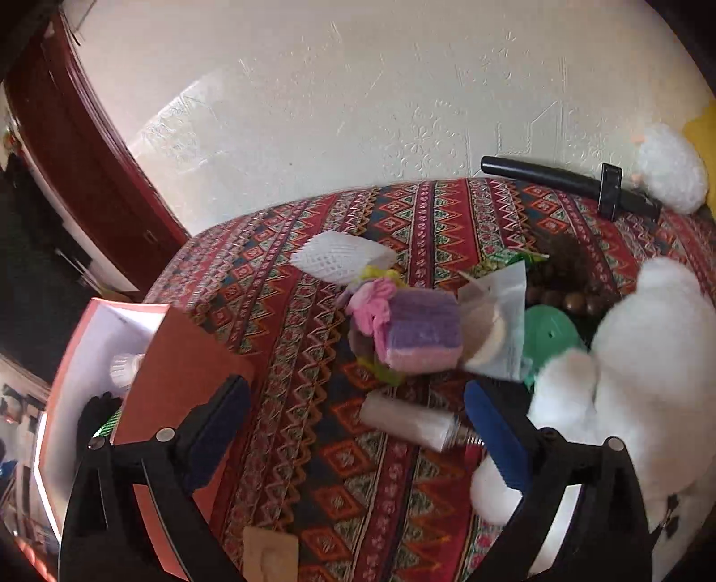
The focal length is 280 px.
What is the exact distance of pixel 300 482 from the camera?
0.627 feet

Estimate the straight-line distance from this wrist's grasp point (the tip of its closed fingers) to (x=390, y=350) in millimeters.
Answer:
50

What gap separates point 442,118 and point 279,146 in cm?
31.4

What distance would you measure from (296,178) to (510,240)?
43.6 centimetres

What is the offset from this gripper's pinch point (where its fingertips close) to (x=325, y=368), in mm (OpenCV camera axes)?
(-28, 32, 125)

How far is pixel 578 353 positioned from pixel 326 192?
52.9 centimetres

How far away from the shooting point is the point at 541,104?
0.284 meters

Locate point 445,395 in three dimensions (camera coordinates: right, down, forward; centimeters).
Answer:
(7.2, 7.8, 19.7)

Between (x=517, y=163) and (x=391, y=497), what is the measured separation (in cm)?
46.7

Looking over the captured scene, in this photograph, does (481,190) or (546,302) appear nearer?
(546,302)

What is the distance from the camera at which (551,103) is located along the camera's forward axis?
27.3cm

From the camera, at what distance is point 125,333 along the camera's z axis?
334mm

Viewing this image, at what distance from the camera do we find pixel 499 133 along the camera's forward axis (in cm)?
35.6

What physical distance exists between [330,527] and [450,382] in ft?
0.509

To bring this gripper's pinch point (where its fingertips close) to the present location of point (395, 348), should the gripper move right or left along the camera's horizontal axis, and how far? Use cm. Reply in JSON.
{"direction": "right", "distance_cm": 2.6}

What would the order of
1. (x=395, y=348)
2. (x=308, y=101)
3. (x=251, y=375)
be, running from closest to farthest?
(x=395, y=348) → (x=251, y=375) → (x=308, y=101)

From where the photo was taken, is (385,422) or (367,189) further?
(367,189)

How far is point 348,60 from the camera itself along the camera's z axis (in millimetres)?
318

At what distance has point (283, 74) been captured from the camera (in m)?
0.350

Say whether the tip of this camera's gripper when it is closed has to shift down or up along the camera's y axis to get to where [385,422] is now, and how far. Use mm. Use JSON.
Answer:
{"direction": "down", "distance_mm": 59}

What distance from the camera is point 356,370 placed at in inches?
9.58

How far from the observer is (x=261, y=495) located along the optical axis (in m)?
0.189

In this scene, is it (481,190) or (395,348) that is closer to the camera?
(395,348)

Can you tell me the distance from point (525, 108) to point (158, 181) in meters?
0.893

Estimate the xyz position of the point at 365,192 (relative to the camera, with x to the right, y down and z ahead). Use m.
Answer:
(0.020, -0.171, 0.432)

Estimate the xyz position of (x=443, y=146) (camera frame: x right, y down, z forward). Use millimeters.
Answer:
(157, -260, 410)

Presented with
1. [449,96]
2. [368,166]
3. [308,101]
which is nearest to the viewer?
[449,96]
